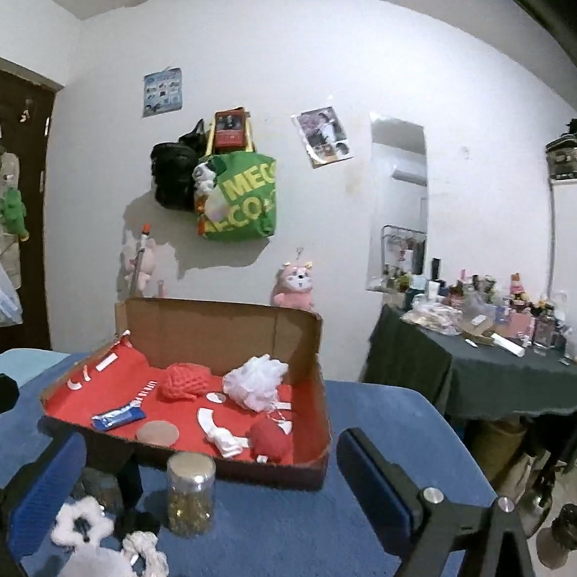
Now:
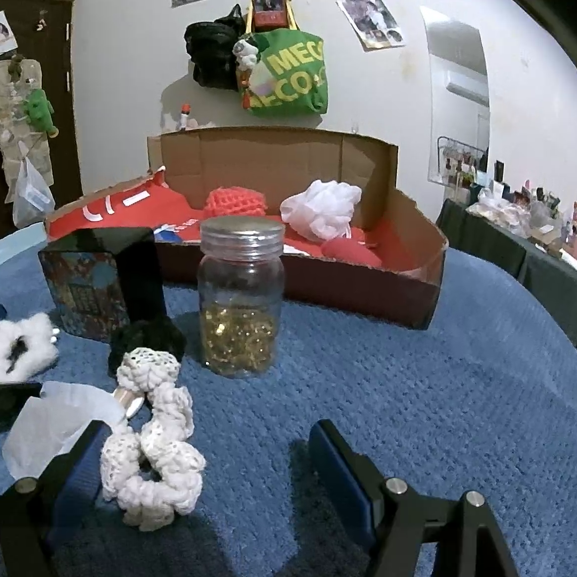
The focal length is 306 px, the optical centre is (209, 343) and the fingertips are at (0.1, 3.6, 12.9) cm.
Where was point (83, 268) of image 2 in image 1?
[95, 477]
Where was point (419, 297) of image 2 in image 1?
[312, 476]
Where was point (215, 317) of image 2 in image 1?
[175, 505]
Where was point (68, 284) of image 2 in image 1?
[81, 480]
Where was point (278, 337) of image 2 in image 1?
[215, 510]
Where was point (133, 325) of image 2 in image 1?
[127, 510]
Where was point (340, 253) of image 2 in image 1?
[261, 439]
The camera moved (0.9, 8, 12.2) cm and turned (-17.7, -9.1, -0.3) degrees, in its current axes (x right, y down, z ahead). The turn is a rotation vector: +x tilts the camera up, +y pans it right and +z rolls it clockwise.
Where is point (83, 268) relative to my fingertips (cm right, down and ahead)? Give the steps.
Match in image 1: (95, 477)
Lens distortion: too large to triangulate
Depth by eye ≈ 16.0 cm
Right of the camera ≈ -7.2 cm
Down from the camera ≈ -4.3 cm
Offset = (right, down, depth) - fingertips = (-7.2, -4.3, 16.0) - (0.1, 3.6, 12.9) = (-7.3, -7.9, 3.1) cm
Would closing now pinch that exact spot? no
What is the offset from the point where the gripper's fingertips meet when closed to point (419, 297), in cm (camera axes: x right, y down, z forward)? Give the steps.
Match in image 1: (312, 476)
Lens distortion: too large to triangulate
Depth by eye ≈ 17.0 cm
Right of the camera ≈ 14.2 cm
Down from the camera ≈ -3.1 cm
Offset = (right, down, depth) - fingertips = (14.2, -3.1, 17.0) - (0.1, 3.6, 12.9) = (14.1, -6.7, 4.1) cm
Would closing now pinch that exact spot? no
